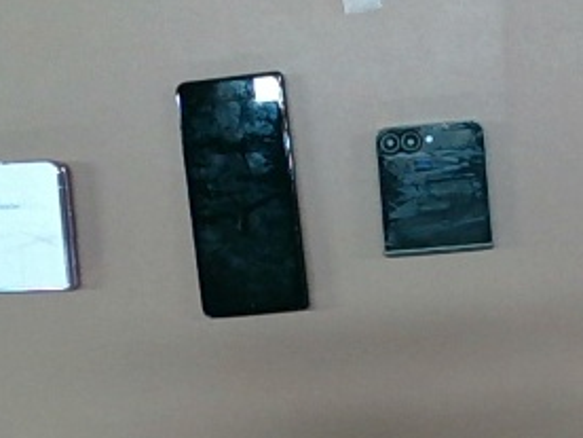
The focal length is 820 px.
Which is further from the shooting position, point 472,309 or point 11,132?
point 11,132

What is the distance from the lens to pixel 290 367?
1.835ft

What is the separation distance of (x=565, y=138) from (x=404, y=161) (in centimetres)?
10.5

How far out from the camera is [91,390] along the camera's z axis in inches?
22.99

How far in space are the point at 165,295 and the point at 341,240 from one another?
0.125 m

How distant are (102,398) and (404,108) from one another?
286 mm

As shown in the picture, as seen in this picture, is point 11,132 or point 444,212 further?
point 11,132

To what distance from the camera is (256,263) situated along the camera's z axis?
1.802ft

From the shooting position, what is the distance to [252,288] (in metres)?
0.551

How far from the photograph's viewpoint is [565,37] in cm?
50.7

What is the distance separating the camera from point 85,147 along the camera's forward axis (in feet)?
1.861

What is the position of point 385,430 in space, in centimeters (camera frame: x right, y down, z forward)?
(6.4, 14.4, 55.3)

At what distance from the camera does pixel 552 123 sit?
0.514 meters

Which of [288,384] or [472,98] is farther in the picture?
[288,384]

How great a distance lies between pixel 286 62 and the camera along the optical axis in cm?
53.9

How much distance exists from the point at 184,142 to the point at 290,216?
84 millimetres

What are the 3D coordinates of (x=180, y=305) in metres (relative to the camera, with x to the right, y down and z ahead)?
(-0.073, 0.058, 0.568)

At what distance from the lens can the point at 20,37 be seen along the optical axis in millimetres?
566

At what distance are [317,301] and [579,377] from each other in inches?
7.20

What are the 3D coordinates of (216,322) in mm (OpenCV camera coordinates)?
(-49, 70, 565)

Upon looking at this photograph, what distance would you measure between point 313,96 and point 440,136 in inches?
3.41
